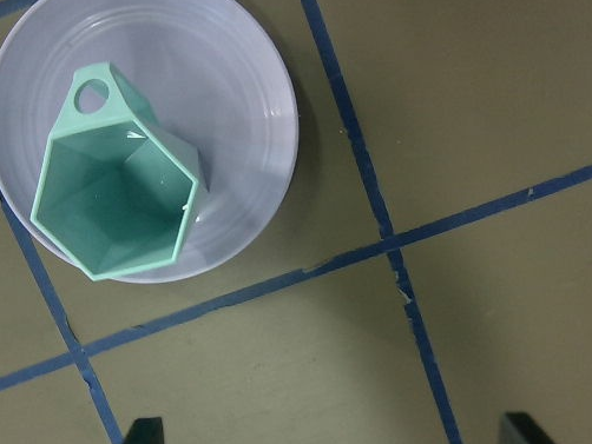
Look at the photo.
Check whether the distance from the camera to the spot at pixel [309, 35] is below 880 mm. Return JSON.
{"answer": true}

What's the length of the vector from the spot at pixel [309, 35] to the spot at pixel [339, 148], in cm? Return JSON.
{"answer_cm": 7.7}

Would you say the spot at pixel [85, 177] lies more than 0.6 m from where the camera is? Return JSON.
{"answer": false}

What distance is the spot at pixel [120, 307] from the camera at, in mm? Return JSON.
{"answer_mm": 395}

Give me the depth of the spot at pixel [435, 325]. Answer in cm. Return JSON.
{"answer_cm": 39.9}

